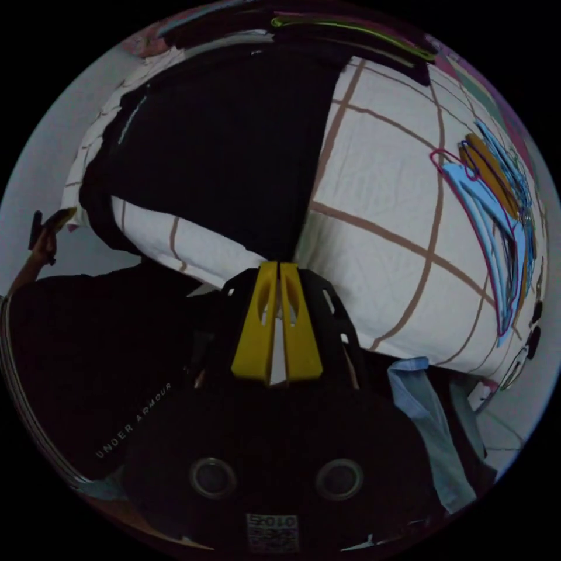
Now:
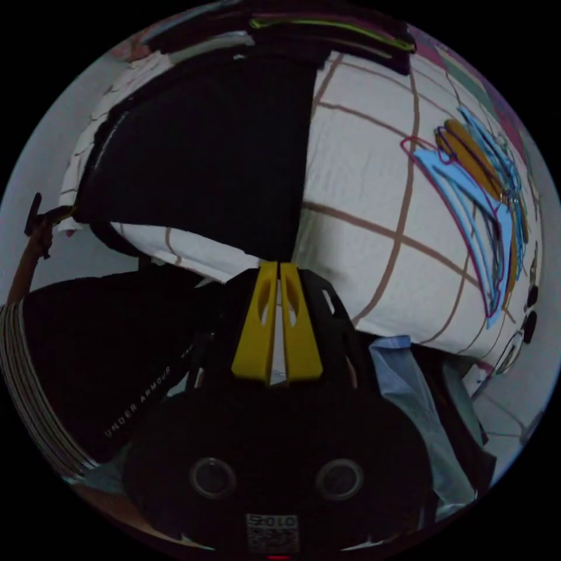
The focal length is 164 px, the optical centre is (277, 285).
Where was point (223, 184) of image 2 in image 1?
[240, 183]
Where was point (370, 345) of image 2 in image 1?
[389, 367]
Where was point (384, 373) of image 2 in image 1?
[402, 396]
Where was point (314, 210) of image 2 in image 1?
[345, 220]
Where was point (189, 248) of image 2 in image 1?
[196, 253]
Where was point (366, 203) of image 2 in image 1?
[399, 217]
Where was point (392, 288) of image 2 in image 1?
[419, 310]
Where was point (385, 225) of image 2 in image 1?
[417, 242]
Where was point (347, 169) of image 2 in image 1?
[381, 178]
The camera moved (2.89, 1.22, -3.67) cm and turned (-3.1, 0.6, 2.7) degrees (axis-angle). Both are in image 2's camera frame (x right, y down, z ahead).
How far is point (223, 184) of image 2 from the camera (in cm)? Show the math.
Same point in image 1: (240, 183)
Lens distortion: too large to triangulate
Depth by eye ≈ 25.7 cm
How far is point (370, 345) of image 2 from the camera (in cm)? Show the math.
Same point in image 1: (389, 367)
Lens distortion: too large to triangulate
Depth by eye ≈ 32.5 cm
